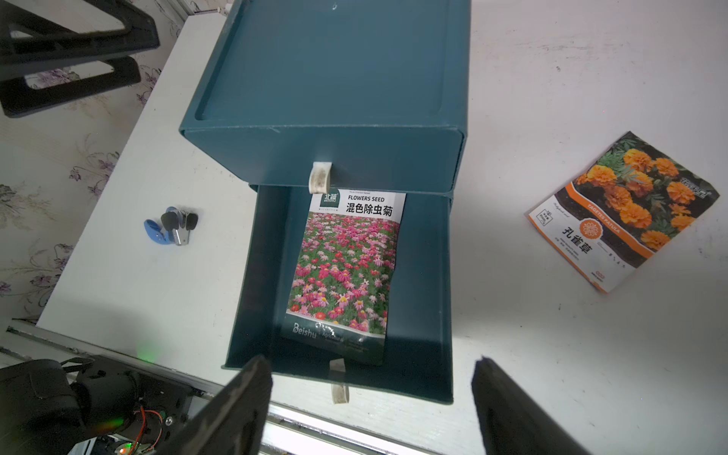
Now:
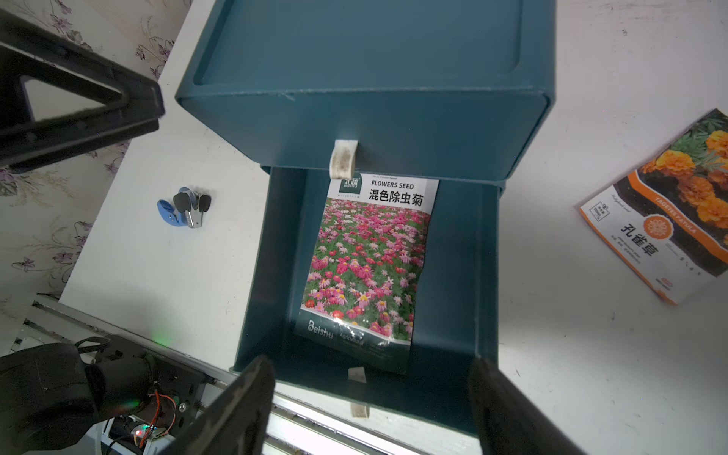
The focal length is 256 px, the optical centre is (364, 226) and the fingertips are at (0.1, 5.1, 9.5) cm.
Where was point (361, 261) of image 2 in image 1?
[340, 267]
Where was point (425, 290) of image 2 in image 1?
[397, 288]
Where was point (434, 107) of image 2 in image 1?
[385, 137]
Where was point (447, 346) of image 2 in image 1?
[417, 337]
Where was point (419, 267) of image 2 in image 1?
[391, 269]
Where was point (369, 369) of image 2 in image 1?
[349, 362]
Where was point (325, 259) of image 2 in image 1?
[308, 267]
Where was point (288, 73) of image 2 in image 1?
[272, 111]
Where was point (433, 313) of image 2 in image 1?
[405, 308]
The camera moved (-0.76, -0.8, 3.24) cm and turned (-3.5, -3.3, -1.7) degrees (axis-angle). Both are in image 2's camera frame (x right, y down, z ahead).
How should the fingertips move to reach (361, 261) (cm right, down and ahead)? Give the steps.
Match in image 1: (340, 267)
Lens distortion: small, but non-square pixels can throw off triangulation
Depth ≈ 23.5 cm
Right of the camera ≈ -0.3 cm
Down from the camera ≈ 3.0 cm
From the fingertips = (right, down, depth) - fingertips = (-0.3, 3.0, 23.5) - (0.1, 5.1, 9.5) = (-0.4, -2.1, 14.0) cm
If I closed now, would that point be between the fingertips? no
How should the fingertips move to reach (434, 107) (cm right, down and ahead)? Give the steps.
Match in image 1: (385, 137)
Lens distortion: small
Without the rotation = (385, 137) rotated by (3.5, 3.3, 1.7) degrees = (404, 119)
Parallax in x = 404 - 434 = -30 px
Pixels from centre = 404 - 364 = 40 px
Depth = (focal length * move right - pixels from centre * move ahead) / parallax = (256 * (-0.76) - 40 * 3.24) / (-30) = (-194.56 - 129.6) / (-30) = -324.16 / (-30) = 10.8 cm
Right of the camera ≈ 3.0 cm
Down from the camera ≈ -4.7 cm
From the fingertips = (right, down, depth) - fingertips = (3.0, -4.7, 10.8) - (0.1, 5.1, 9.5) = (2.9, -9.8, 1.3) cm
If I closed now, would that point be between the fingertips? no
